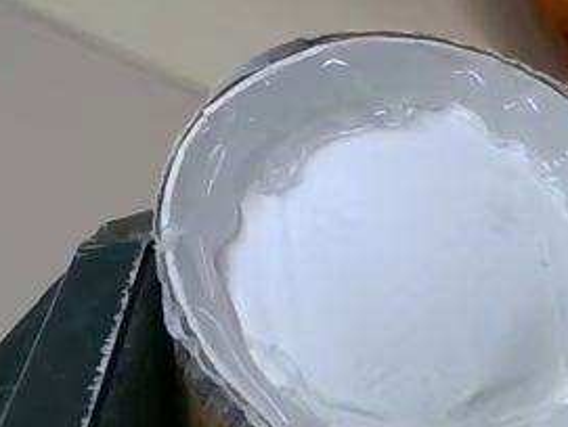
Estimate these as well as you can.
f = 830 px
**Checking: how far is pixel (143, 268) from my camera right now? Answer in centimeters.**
It's roughly 8.0 cm from the lens.

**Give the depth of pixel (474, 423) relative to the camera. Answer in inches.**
Approximately 2.6 in.

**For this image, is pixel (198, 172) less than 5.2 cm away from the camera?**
No

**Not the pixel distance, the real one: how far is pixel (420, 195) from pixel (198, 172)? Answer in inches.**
Estimated: 0.8 in.

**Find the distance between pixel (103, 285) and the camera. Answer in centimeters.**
Approximately 7.7 cm.

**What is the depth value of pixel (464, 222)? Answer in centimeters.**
Maybe 7.8 cm.

